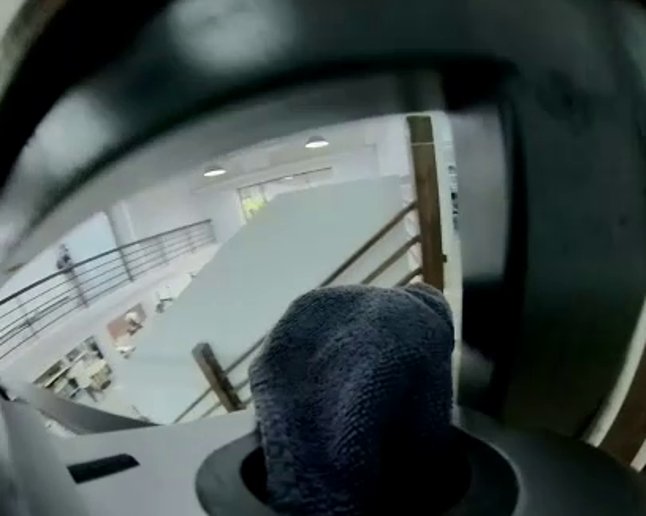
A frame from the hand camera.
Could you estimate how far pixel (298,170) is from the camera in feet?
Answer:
About 23.1 feet
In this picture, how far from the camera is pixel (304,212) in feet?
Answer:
About 5.0 feet
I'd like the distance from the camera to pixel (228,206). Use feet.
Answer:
About 25.9 feet
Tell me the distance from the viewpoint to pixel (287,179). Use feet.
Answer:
About 24.3 feet
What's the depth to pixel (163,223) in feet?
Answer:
About 20.9 feet
